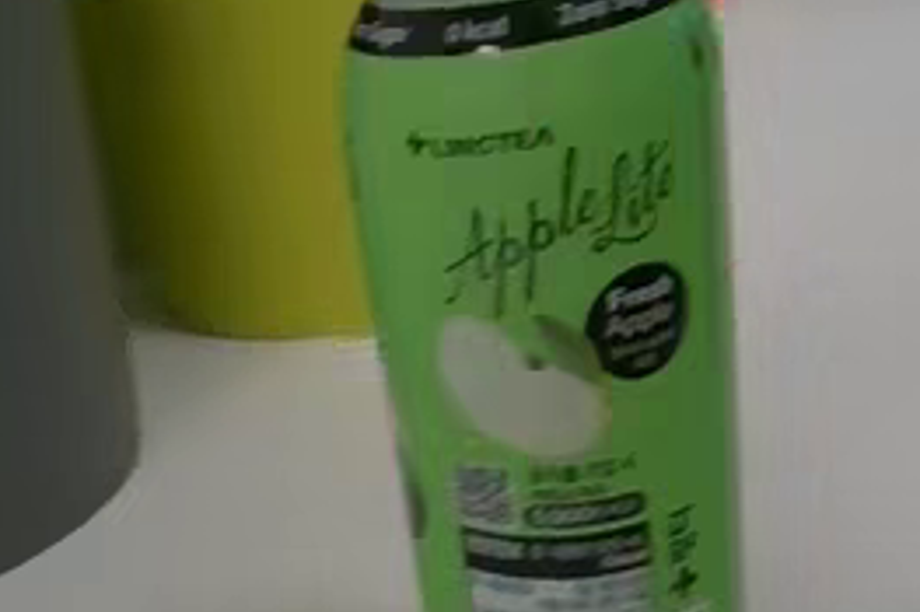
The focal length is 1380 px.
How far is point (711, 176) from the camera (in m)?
0.218
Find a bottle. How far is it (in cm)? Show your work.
Location: (536, 145)
Edges: (369, 277), (725, 255)
Size in the image = √((725 − 369)² + (277 − 255)²) = 357 px
Real size ≈ 5.8 cm
Distance = focal length × real size / size in the image = 1380 × 5.8 / 357 = 22.4 cm
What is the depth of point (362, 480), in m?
0.418
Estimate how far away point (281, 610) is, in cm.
36.9
